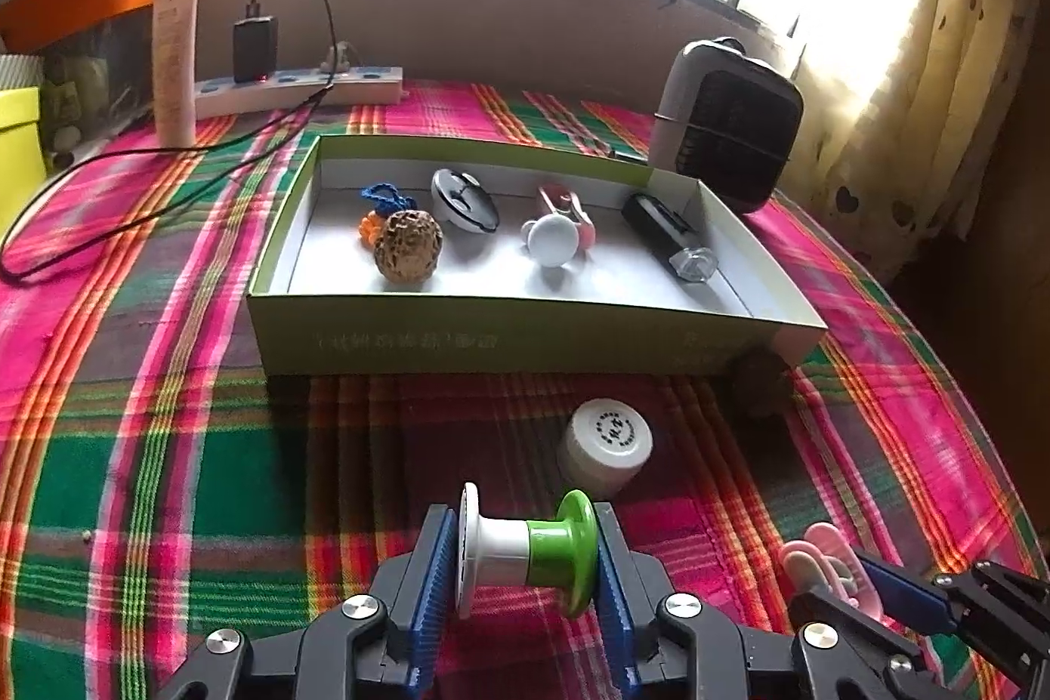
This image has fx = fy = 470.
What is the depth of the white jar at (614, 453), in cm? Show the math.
True size: about 2.6 cm
Edges: (566, 428), (641, 468)
Apparent size = sqrt((641 - 566)^2 + (468 - 428)^2) = 85 px
Depth = focal length * true size / apparent size = 470 * 2.6 / 85 = 14.4 cm
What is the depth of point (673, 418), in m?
0.18
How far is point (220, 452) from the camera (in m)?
0.13
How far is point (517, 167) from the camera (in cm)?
24.7
